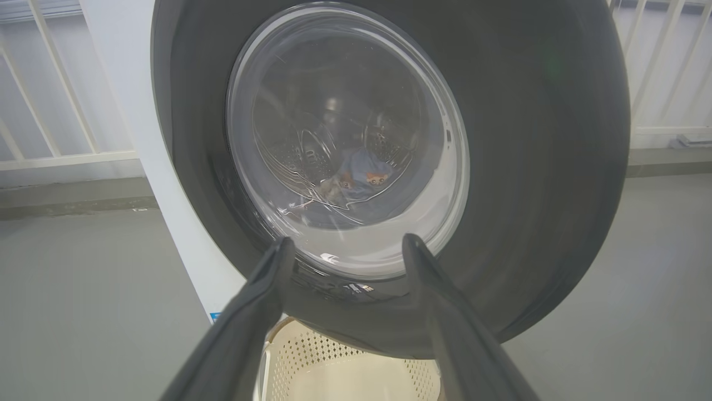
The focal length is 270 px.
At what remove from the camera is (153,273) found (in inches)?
30.74

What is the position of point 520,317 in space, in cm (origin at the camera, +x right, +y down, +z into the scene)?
(14.4, 10.8, 23.5)

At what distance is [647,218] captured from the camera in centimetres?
98.2

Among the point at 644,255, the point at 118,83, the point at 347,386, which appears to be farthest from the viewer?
the point at 644,255

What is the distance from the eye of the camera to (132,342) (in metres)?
0.604

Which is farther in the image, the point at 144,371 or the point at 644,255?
the point at 644,255

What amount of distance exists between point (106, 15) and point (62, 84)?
3.003ft

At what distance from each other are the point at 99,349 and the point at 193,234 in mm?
444

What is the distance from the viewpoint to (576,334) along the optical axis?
1.895 feet

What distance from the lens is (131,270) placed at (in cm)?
78.4

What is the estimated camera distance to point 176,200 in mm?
418

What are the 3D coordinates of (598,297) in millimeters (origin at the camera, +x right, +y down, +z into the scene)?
(616, 261, 667)

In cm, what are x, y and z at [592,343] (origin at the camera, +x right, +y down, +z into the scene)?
(50.5, 31.7, 55.5)

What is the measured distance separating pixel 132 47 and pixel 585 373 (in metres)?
0.911

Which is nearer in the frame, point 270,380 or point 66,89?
point 270,380

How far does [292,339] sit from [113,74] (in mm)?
507

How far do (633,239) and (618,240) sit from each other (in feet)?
0.190

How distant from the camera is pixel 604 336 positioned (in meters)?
0.567

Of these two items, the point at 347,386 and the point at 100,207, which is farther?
the point at 100,207

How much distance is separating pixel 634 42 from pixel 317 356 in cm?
172.1

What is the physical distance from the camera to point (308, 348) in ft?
1.769

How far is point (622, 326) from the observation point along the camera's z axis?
0.587m

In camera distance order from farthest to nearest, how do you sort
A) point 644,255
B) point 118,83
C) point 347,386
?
point 644,255 > point 347,386 > point 118,83
